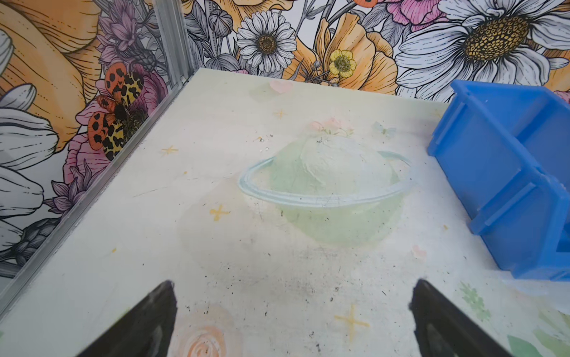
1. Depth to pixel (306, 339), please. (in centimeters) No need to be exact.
23 cm
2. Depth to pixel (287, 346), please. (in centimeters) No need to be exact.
23 cm
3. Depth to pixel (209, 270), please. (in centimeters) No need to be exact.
27 cm
